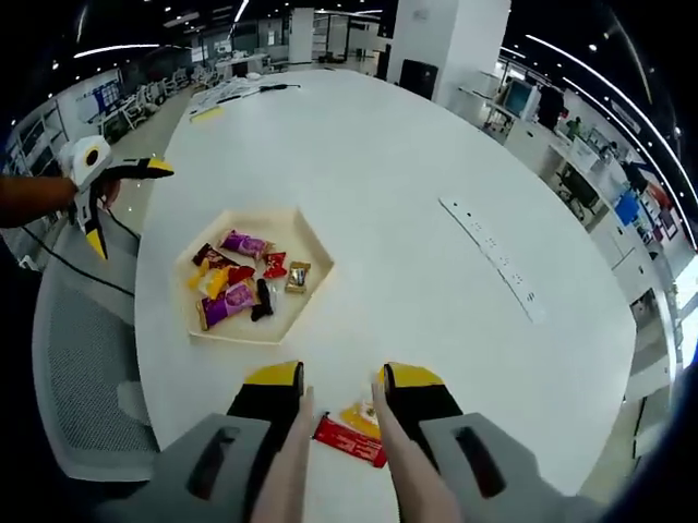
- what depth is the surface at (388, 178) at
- About 17 inches.
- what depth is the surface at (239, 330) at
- About 10 inches.
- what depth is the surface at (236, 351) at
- About 9 inches.
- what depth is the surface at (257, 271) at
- About 11 inches.
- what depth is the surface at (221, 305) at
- About 10 inches.
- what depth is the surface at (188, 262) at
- About 11 inches.
